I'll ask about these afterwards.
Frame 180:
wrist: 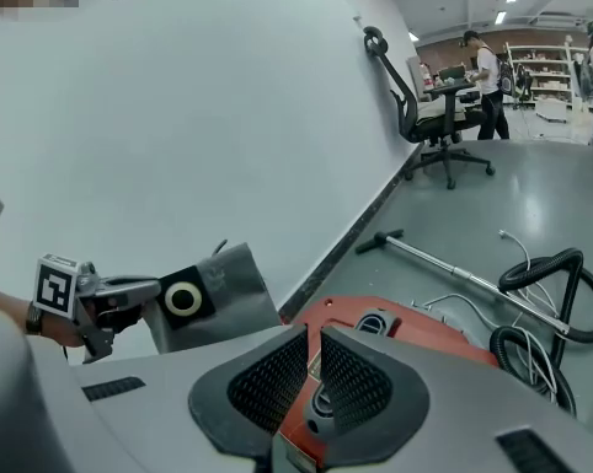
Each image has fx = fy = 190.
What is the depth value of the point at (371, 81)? 37.5 in
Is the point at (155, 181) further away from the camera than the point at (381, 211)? no
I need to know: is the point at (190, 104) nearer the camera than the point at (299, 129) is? yes
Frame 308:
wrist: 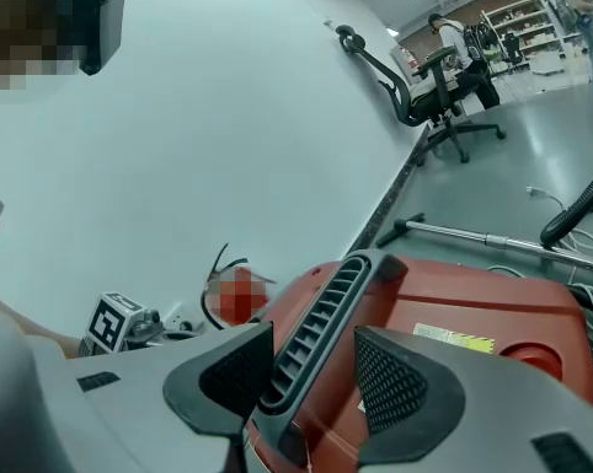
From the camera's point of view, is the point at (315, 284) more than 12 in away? no
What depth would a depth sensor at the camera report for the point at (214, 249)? 21.1 in
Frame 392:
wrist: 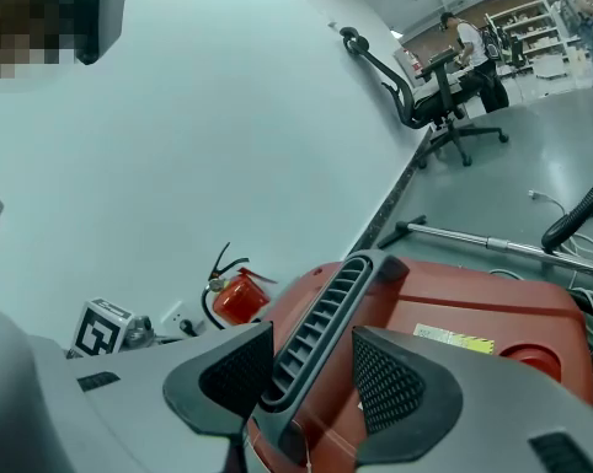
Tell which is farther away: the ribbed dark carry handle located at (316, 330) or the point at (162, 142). the point at (162, 142)
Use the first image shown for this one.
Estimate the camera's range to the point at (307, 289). 31.2 in
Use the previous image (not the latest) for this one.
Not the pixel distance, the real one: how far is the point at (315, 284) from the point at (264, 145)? 23.8 in
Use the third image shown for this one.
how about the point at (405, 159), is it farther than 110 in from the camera no
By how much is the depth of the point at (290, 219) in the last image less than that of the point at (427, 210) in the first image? 9.4 in
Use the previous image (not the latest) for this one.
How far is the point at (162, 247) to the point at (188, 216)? 4.4 in
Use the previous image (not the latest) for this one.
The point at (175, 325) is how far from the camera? 17.9 in
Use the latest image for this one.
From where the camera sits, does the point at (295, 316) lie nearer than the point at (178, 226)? yes
